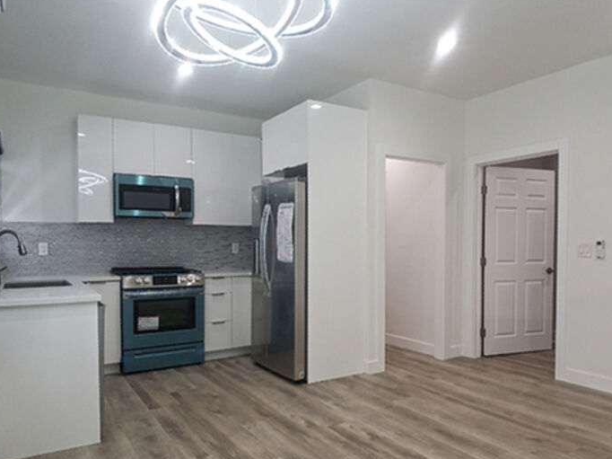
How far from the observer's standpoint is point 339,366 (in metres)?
4.08

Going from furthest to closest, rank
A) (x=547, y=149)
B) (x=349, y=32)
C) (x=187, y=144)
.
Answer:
(x=187, y=144) → (x=547, y=149) → (x=349, y=32)

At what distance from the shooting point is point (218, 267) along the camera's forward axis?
5376 millimetres

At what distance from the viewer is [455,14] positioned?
9.96ft

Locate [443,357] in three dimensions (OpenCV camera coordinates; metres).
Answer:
(1.39, 1.30, 4.61)

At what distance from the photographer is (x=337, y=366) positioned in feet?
13.4

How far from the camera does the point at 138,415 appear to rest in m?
3.24

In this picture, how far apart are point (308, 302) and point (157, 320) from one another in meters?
1.47

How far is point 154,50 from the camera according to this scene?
374 centimetres

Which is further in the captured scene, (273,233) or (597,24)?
(273,233)

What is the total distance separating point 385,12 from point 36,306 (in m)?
2.68

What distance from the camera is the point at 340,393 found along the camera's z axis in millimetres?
3638

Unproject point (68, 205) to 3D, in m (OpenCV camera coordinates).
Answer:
(-2.26, -0.22, 4.68)

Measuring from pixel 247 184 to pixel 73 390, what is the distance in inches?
117

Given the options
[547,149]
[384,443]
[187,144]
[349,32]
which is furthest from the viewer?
[187,144]

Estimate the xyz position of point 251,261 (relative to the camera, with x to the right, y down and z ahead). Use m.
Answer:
(-0.63, 0.39, 5.58)

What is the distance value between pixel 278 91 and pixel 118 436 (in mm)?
3243

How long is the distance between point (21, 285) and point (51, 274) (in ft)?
2.64

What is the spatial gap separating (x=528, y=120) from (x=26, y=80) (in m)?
4.55

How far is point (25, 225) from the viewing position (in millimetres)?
4535

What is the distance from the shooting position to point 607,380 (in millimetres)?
3564

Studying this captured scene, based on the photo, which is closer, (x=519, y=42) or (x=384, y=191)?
(x=519, y=42)

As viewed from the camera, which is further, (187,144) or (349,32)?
(187,144)
